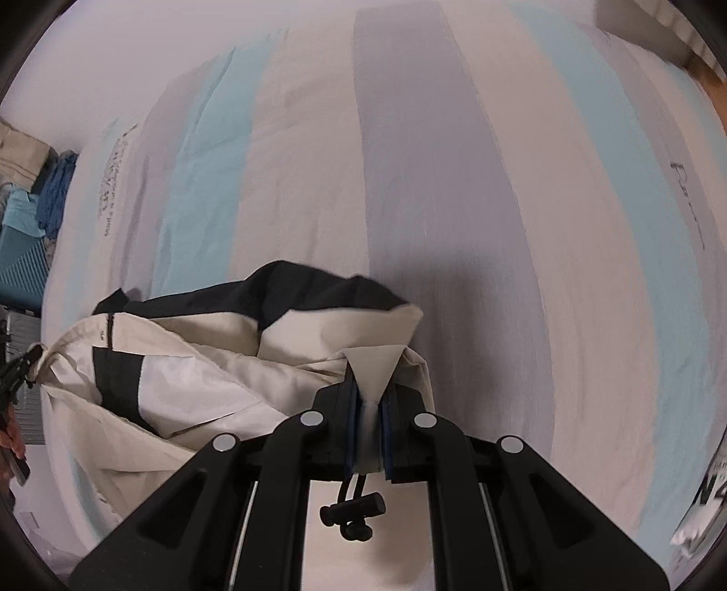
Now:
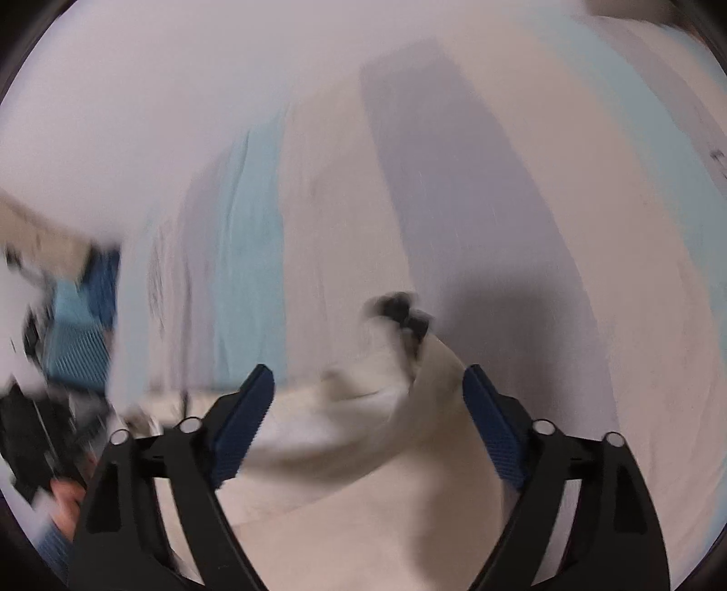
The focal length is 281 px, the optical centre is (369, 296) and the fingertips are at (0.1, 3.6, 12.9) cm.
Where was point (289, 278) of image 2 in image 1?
[248, 175]
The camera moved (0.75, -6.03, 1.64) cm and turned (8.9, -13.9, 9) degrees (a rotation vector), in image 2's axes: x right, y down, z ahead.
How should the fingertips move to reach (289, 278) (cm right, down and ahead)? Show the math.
Same point in image 1: (248, 175)
Lens distortion: too large to triangulate
Depth ≈ 31.5 cm
Right of the camera ≈ -9.3 cm
Down from the camera ≈ -2.1 cm
Offset = (right, down, depth) - fingertips = (-9.3, -2.1, 31.5) - (0.1, 3.6, 12.9) = (-9.4, -5.7, 18.6) cm
If I closed now, would that point be between the fingertips? no
